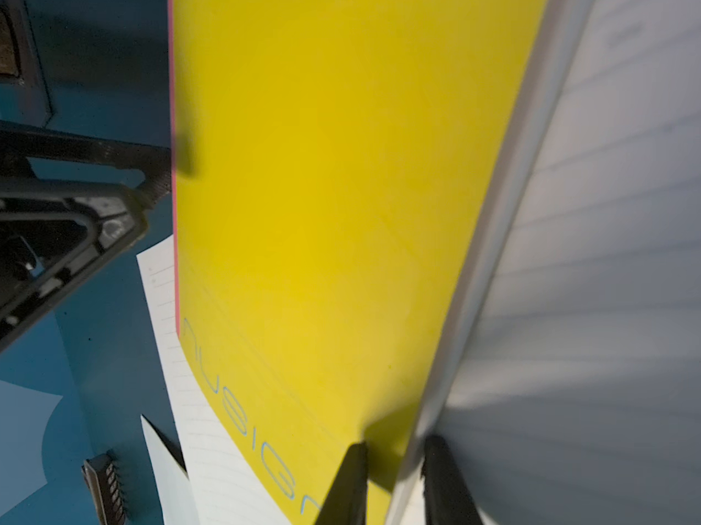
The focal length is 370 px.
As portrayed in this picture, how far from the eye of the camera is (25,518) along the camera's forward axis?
610mm

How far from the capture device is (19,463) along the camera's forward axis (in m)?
0.60

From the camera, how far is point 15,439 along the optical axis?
60.1cm

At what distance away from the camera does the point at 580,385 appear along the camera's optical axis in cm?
6.7

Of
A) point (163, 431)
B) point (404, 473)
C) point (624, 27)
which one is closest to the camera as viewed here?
point (624, 27)

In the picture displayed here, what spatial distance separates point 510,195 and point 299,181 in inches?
2.18

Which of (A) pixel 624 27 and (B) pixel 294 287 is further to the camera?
(B) pixel 294 287

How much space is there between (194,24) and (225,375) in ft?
0.41

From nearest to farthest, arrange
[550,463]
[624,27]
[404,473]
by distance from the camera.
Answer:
[624,27] < [550,463] < [404,473]

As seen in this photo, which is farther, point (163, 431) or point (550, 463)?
point (163, 431)

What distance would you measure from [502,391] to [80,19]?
298 mm

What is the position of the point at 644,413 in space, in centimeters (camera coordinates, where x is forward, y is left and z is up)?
(6.0, -5.2, -2.5)

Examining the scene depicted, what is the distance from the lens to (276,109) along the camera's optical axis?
10.2 cm

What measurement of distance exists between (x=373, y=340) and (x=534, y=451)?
4.3 cm

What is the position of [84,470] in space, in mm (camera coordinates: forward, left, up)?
(556, 371, -274)

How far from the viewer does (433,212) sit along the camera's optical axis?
74mm

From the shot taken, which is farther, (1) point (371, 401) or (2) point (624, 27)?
(1) point (371, 401)

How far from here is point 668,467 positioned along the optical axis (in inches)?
2.31

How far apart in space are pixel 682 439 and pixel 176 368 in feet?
0.79

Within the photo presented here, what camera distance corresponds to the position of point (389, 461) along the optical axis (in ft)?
0.32

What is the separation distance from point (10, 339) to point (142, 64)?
0.411 ft

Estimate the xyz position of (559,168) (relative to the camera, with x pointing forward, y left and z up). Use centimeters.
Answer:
(6.1, -3.6, 1.5)

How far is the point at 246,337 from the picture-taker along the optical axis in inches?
5.71
